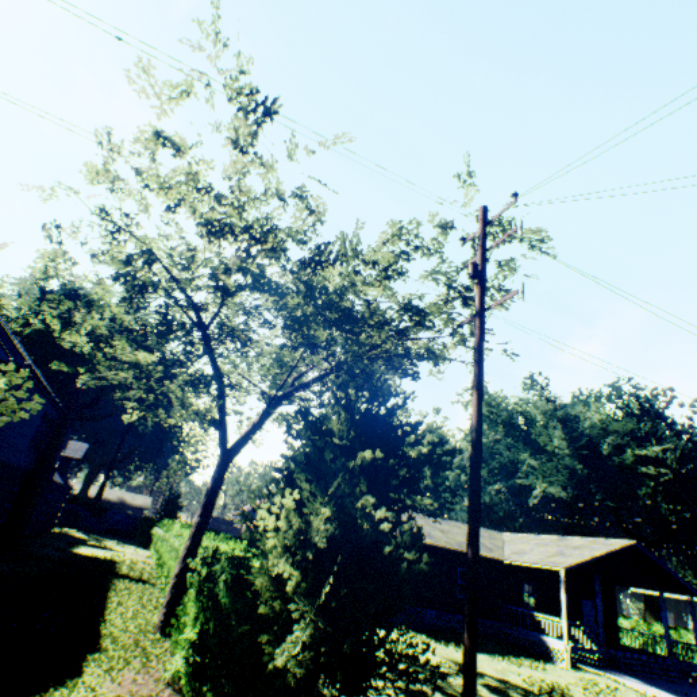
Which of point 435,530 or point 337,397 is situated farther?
point 435,530

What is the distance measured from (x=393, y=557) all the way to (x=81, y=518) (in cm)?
5066

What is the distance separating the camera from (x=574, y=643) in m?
23.2

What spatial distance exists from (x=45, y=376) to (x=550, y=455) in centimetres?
7796

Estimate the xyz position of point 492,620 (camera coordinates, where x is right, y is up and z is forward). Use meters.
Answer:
(8.56, -16.35, 27.09)

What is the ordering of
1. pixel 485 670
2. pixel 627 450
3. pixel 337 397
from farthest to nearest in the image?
pixel 627 450, pixel 485 670, pixel 337 397

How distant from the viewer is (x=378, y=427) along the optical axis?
802 centimetres

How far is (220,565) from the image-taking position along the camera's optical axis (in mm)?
9812

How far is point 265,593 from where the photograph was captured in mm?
6727

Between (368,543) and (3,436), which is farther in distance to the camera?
(3,436)

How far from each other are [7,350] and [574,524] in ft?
255

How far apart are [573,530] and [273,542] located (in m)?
77.6

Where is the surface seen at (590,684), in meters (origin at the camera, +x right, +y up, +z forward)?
(9.37, -13.04, 17.80)

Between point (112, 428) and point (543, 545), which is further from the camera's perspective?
point (112, 428)

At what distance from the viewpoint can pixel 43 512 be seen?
2936 cm

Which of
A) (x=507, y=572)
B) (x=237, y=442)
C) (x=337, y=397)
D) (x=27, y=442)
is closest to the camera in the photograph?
(x=337, y=397)

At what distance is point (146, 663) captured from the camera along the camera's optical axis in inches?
410

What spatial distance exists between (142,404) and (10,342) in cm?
671

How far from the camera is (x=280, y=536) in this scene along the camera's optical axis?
19.8ft

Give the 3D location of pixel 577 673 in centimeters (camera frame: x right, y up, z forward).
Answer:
(980, -1398, 1967)

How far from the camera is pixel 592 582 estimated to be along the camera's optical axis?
31167mm

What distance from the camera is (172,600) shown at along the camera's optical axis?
12.6m

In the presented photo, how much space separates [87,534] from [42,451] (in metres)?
16.8
